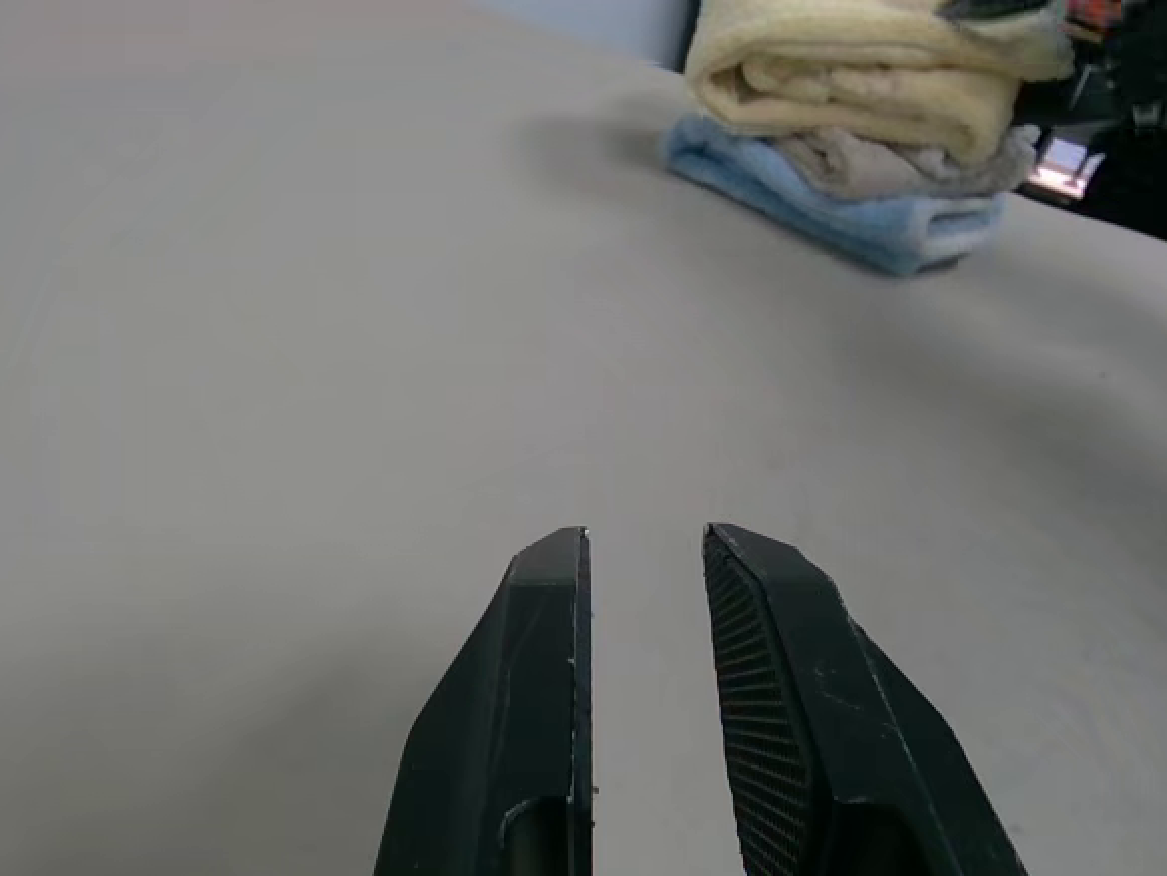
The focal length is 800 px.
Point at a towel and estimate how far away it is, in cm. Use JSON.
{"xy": [844, 165], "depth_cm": 37.8}
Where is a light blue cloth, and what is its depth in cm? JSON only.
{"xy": [902, 236], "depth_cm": 36.8}
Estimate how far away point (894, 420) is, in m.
0.27
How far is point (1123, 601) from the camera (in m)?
0.23
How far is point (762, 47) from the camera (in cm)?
36.7
